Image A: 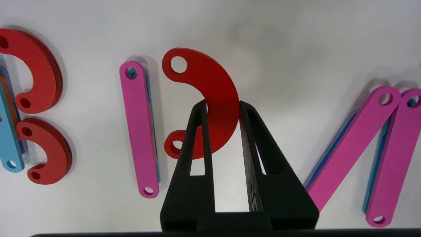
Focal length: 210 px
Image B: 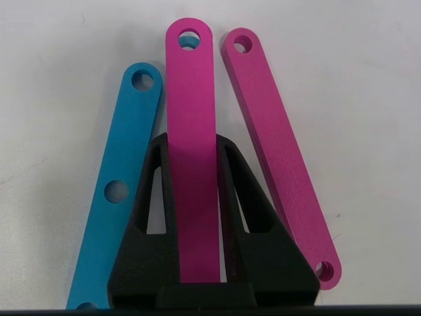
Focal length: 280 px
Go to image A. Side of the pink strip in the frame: left.
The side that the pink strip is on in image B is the right.
